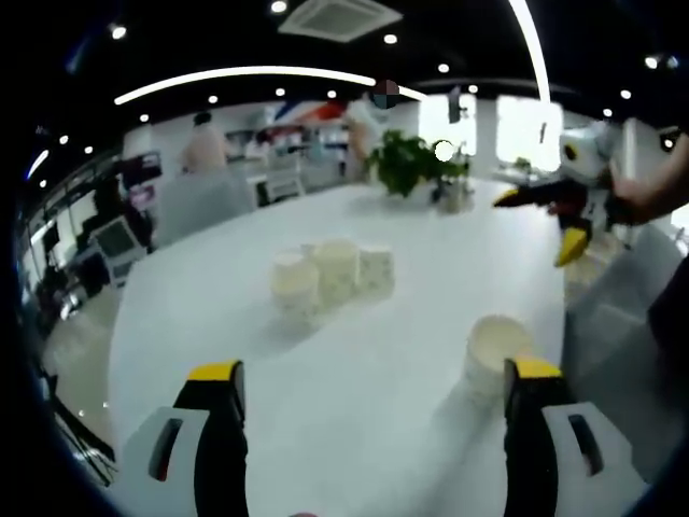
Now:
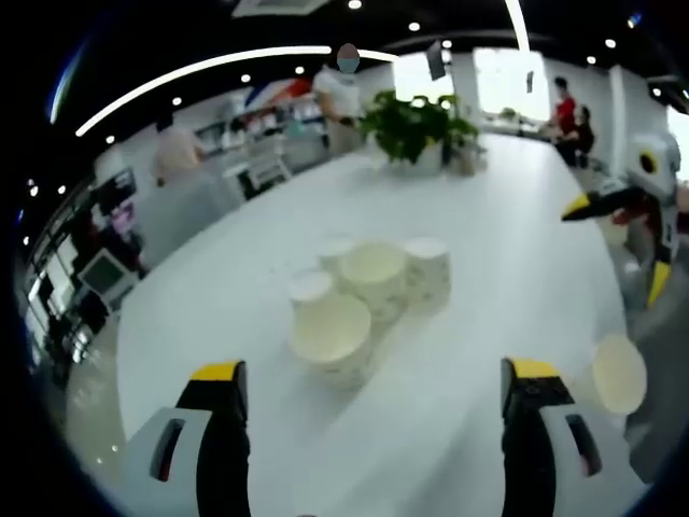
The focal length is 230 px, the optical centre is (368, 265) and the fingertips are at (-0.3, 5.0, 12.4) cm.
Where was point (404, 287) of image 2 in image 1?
[357, 276]
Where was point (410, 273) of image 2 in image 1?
[362, 265]
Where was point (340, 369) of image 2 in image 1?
[292, 308]
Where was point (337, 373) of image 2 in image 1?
[289, 310]
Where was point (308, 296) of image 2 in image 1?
[286, 263]
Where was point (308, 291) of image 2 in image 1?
[287, 260]
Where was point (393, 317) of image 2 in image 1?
[345, 297]
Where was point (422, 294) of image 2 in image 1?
[368, 282]
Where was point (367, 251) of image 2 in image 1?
[334, 244]
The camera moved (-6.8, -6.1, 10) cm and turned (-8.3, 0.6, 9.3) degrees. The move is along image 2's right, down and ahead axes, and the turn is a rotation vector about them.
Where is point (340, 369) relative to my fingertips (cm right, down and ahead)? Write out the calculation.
In image 1: (292, 308)
Lens distortion: small
Corrected for the turn = (292, 308) rotated by (8.3, -0.6, -9.3) degrees = (296, 286)
Shift in y = 286 - 369 = -83 px
Pixels from centre = 286 - 265 = 21 px
Depth = (focal length * move down - pixels from centre * move ahead) / shift = (230 * (-6.1) - 21 * 10) / (-83) = (-1403 - 210) / (-83) = -1613 / (-83) = 19.4 cm
Right of the camera ~ -2.5 cm
Down from the camera ~ 9.6 cm
From the fingertips = (right, down, depth) - fingertips = (-2.5, 9.6, 19.4) - (-0.3, 5.0, 12.4) = (-2.2, 4.6, 7.0) cm
Is that point where the fingertips would close? no
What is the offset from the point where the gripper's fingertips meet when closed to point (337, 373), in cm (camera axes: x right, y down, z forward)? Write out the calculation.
In image 1: (289, 310)
Lens distortion: small
Corrected for the turn = (289, 310) rotated by (8.3, -0.6, -9.3) degrees = (294, 288)
Shift in y = 288 - 373 = -85 px
Pixels from centre = 288 - 265 = 23 px
Depth = (focal length * move down - pixels from centre * move ahead) / shift = (230 * (-6.1) - 23 * 10) / (-85) = (-1403 - 230) / (-85) = -1633 / (-85) = 19.2 cm
Right of the camera ~ -2.8 cm
Down from the camera ~ 9.8 cm
From the fingertips = (right, down, depth) - fingertips = (-2.8, 9.8, 19.2) - (-0.3, 5.0, 12.4) = (-2.5, 4.8, 6.8) cm
Is that point where the fingertips would close? no
